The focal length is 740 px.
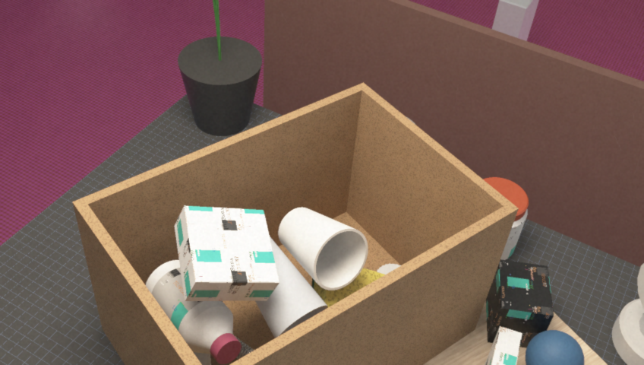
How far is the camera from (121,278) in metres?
0.701

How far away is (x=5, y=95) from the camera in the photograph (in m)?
2.667

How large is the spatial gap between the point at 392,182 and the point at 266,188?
0.160 m

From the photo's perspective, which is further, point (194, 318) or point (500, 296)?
point (500, 296)

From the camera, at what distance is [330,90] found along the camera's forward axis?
1.426 meters

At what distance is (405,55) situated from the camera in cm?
129.0

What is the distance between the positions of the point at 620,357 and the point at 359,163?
0.407 meters

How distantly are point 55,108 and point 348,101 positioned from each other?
78.16 inches

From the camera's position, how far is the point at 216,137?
117.0 centimetres

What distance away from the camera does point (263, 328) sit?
91.4cm

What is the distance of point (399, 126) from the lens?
2.894 ft

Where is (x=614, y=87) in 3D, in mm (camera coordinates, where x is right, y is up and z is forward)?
(443, 144, 1127)

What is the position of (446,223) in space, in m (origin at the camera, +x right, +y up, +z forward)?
(0.147, -0.049, 0.882)

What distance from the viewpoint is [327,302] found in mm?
835

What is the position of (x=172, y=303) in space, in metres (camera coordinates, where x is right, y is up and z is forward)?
(-0.160, -0.129, 0.796)

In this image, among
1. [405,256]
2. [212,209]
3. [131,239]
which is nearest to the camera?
[212,209]

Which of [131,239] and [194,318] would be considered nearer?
[194,318]

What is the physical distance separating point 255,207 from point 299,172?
0.071 meters

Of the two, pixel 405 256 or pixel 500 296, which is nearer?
pixel 500 296

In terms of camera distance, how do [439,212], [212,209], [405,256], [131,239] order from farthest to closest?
[405,256] > [439,212] > [131,239] > [212,209]

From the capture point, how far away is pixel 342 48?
1.352 meters

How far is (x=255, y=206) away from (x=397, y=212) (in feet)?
0.601

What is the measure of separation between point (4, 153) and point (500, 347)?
2.067 metres
